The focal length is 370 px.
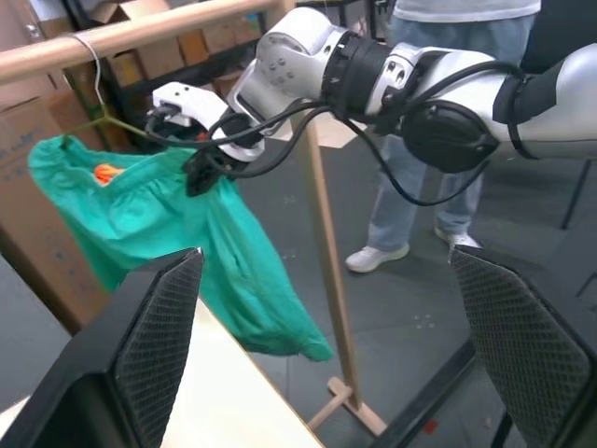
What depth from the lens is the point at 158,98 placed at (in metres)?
0.37

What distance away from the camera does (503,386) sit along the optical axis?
0.08 metres

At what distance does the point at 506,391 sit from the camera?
3.20 inches

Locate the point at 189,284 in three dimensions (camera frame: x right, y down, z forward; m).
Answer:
(-0.028, 0.015, 0.094)

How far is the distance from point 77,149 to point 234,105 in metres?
0.20

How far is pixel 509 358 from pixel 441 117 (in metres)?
0.23

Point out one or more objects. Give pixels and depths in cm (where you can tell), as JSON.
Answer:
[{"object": "orange cord", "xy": [107, 173]}, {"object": "wooden rail", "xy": [141, 28], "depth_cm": 38.2}, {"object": "teal-green shorts", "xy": [159, 233], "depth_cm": 44.7}, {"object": "person", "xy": [403, 187]}, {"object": "thin wire hanger", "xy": [97, 83]}]

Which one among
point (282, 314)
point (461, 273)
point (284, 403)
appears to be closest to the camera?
point (461, 273)

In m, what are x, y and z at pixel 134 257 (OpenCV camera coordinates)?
(-0.194, 0.037, 0.434)

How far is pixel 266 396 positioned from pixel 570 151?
12.92 inches

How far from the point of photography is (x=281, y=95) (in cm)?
33.4

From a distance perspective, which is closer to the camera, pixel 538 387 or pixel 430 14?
pixel 538 387

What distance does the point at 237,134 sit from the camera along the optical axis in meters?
0.34

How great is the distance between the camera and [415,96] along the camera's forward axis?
285 mm

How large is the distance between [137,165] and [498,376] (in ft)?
1.37

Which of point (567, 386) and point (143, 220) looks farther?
point (143, 220)

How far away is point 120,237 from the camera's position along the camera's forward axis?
16.52 inches

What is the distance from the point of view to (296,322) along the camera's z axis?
502 millimetres
